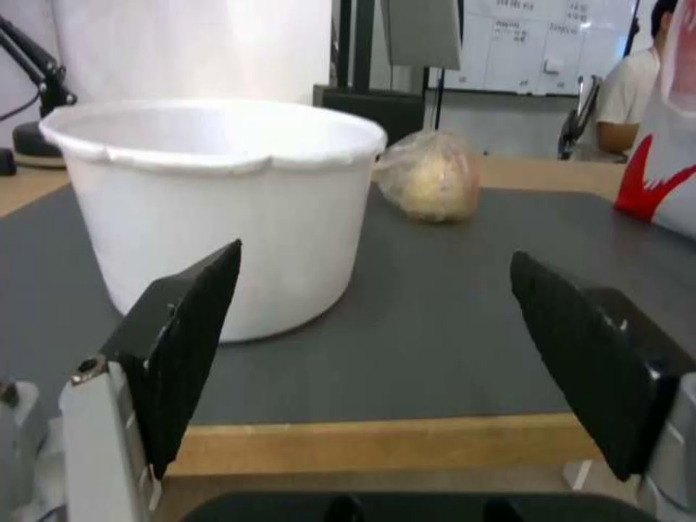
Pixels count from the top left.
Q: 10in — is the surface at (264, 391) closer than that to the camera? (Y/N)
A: Y
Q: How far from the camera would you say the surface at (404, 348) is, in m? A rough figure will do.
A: Relative to the camera, the surface at (404, 348) sits at a depth of 0.23m.
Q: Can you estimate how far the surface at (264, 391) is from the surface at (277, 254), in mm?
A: The distance from the surface at (277, 254) to the surface at (264, 391) is 59mm.
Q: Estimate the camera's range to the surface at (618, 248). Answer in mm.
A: Looking through the camera, the surface at (618, 248) is about 395mm away.
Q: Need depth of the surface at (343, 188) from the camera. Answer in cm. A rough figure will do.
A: The surface at (343, 188) appears at a camera distance of 22cm.
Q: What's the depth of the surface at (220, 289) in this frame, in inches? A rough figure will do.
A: Relative to the camera, the surface at (220, 289) sits at a depth of 4in.
